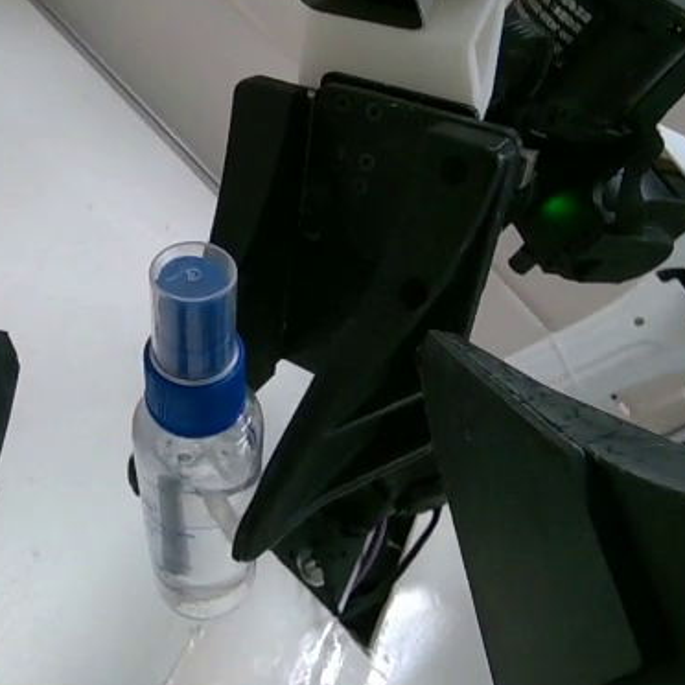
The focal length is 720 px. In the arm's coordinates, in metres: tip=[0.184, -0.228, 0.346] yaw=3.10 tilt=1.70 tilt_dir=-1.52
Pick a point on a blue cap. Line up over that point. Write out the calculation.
Blue cap: at (192, 275)
Where the gripper would land: (216, 345)
Offset right in the image ≈ -0.014 m
Offset up in the image ≈ 0.001 m
Image right, in the arm's axes = (cos(yaw), sin(yaw)) = (cos(3.10), sin(3.10)) = (-0.999, 0.042)
Image up, in the arm's axes = (-sin(yaw), cos(yaw)) = (-0.042, -0.999)
Move = offset right × image right + offset up × image up = -0.014 × (-0.999, 0.042) + 0.001 × (-0.042, -0.999) = (0.014, -0.002) m
Target = tip + move = (0.184, -0.228) + (0.014, -0.002) = (0.198, -0.230) m
Length of the move = √(0.014² + (-0.002)²) = 0.014 m
Lined up before moving (within 0.02 m)? 0.014 < 0.02, so yes
